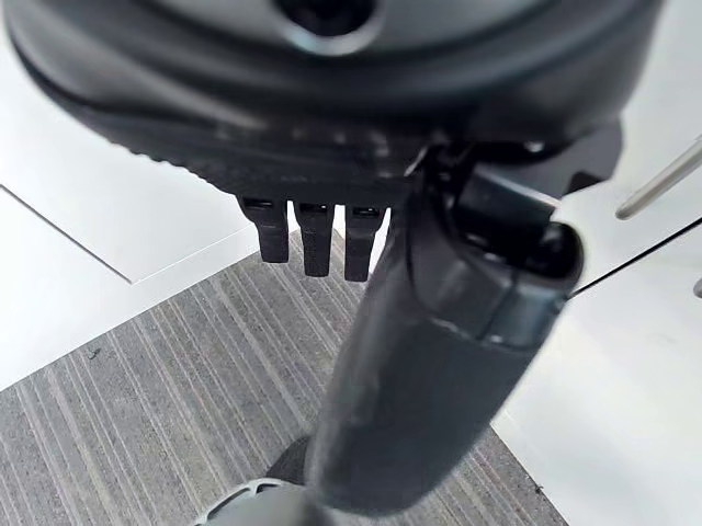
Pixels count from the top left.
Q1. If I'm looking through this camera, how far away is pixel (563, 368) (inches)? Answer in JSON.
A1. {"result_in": 14.7}

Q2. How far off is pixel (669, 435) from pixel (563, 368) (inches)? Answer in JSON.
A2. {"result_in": 4.0}

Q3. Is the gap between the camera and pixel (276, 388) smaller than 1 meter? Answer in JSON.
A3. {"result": true}

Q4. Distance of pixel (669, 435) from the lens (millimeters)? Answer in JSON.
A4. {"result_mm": 298}

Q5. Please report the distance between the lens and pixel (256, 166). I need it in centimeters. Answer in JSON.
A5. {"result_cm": 6.0}

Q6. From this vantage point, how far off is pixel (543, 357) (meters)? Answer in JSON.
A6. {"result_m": 0.395}

